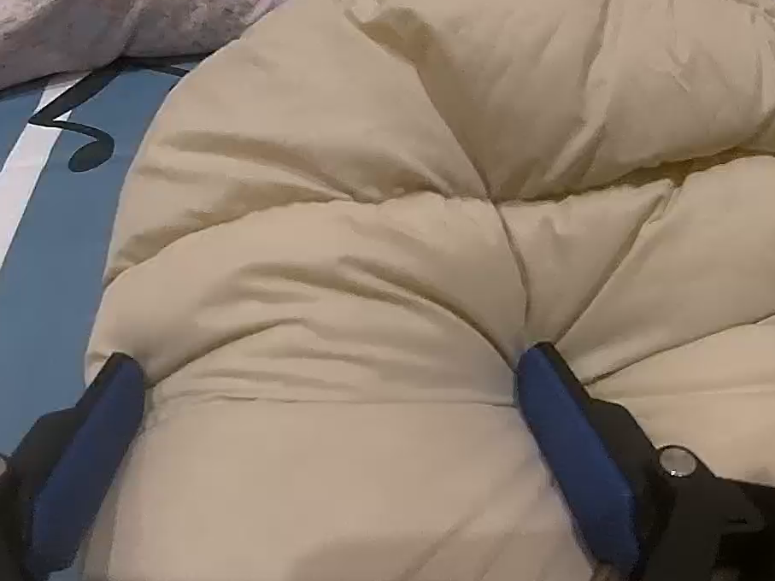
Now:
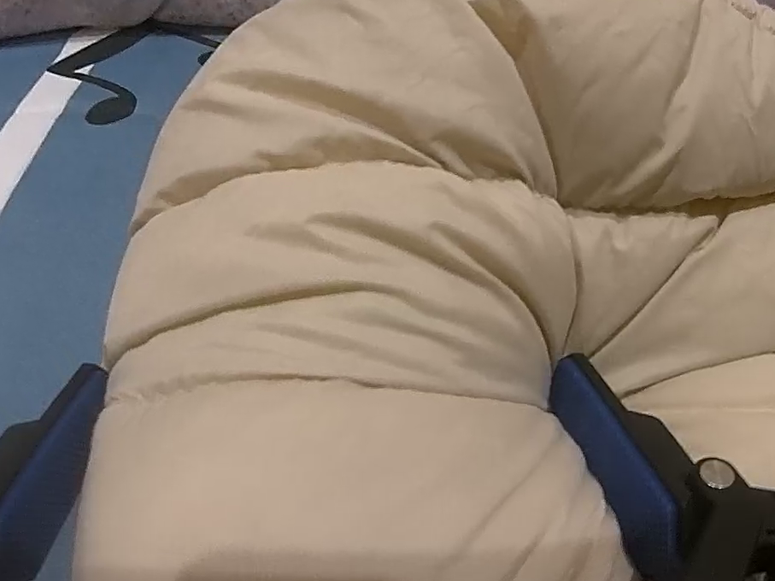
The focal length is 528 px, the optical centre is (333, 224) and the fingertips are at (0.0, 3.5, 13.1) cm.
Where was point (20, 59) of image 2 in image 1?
[3, 113]
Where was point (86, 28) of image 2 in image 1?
[61, 74]
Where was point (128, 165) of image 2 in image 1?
[108, 211]
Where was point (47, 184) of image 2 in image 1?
[39, 235]
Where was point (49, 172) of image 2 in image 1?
[40, 223]
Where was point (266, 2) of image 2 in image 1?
[227, 26]
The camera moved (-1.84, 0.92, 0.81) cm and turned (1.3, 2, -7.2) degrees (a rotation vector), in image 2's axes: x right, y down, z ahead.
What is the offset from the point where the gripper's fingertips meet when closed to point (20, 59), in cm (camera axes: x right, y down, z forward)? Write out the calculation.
In image 1: (3, 113)
Lens distortion: too large to triangulate
Depth by eye ≈ 25.6 cm
Right of the camera ≈ -18.1 cm
Down from the camera ≈ -9.6 cm
Offset = (right, down, depth) − fingertips = (-18.1, -9.6, 25.6) − (0.0, 3.5, 13.1) = (-18.1, -13.1, 12.5) cm
Between the fingers? no
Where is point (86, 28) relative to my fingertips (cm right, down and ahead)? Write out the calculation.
In image 1: (61, 74)
Lens distortion: noticeable, but triangulation still works here
Corrected for the turn = (61, 74) rotated by (-1.3, -2, 7.2) degrees = (60, 50)
Parallax in x = 60 − 86 = -26 px
Pixels from centre = 60 − 333 = -273 px
Depth = (focal length × move right − pixels from centre × move ahead) / parallax = (528 × (-1.84) − (-273) × 0.81) / (-26) = (-971.52 − (-221.13)) / (-26) = -750.39 / (-26) = 28.9 cm
Right of the camera ≈ -15.5 cm
Down from the camera ≈ -12.3 cm
Offset = (right, down, depth) − fingertips = (-15.5, -12.3, 28.9) − (0.0, 3.5, 13.1) = (-15.5, -15.8, 15.8) cm
Between the fingers? no
